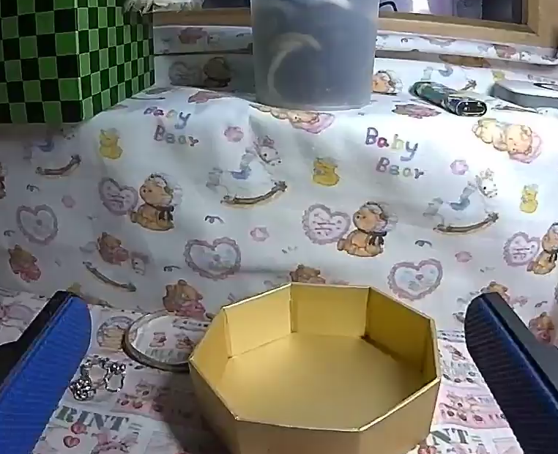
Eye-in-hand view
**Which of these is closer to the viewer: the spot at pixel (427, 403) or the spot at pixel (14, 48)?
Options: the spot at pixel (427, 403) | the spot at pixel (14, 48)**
the spot at pixel (427, 403)

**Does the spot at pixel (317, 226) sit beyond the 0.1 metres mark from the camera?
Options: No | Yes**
Yes

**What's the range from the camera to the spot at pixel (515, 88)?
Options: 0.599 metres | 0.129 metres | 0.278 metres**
0.278 metres

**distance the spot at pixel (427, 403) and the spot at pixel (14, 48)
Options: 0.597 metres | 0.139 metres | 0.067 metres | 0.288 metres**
0.288 metres

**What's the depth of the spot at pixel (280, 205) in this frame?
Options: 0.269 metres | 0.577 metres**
0.269 metres

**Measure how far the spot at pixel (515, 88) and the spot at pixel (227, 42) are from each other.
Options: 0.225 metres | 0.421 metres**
0.225 metres

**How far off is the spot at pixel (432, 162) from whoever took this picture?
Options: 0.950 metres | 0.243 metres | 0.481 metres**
0.243 metres

